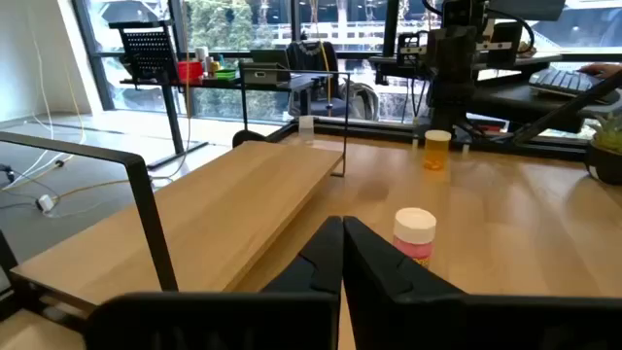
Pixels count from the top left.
**Is the white cap at <415, 222> less than 0.1m from where the fingers end? (yes/no)**
No

